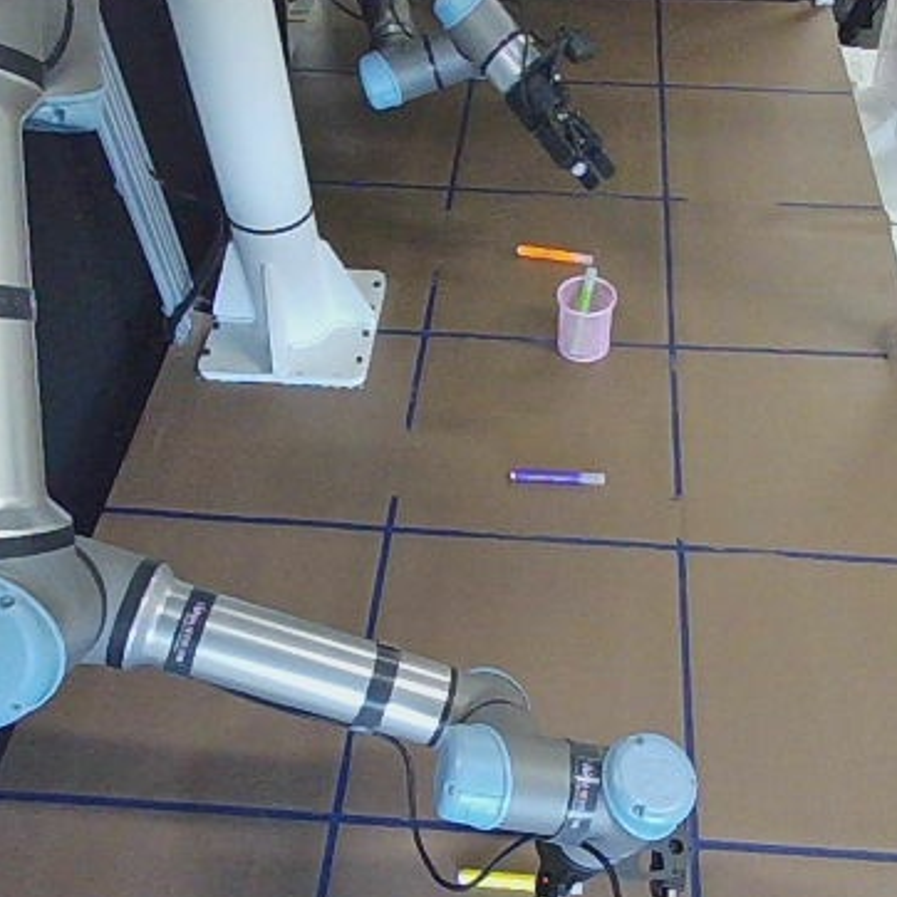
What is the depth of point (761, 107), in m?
1.875
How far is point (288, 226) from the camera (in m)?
1.275
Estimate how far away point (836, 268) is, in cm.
157.5
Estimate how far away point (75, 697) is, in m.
1.108
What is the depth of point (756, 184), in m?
1.717
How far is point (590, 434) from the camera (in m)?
1.355
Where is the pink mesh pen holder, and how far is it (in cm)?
(583, 320), 141.1 cm
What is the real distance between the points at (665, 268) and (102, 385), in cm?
95.2
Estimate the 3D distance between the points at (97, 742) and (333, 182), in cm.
113.3
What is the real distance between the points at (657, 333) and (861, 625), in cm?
58.9
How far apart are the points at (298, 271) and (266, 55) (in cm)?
30.4
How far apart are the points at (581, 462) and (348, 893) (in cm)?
66.7
